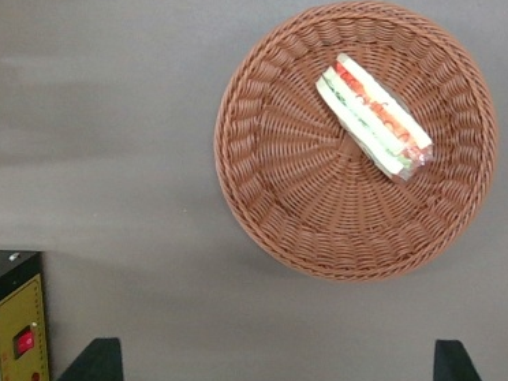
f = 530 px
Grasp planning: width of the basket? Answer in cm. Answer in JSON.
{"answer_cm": 29.1}
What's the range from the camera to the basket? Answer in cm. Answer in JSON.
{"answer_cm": 60.0}
